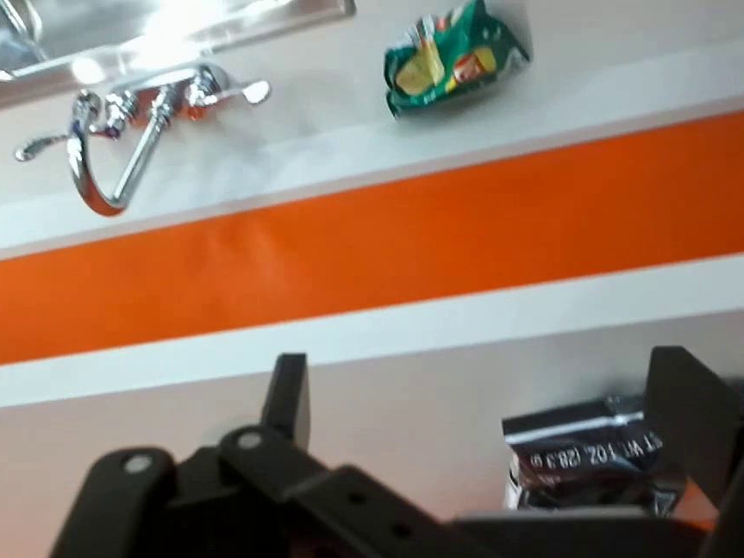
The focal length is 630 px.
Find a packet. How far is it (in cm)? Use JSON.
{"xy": [459, 50], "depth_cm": 63.4}
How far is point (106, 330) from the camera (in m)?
0.68
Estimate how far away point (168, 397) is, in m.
0.29
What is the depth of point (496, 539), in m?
0.09
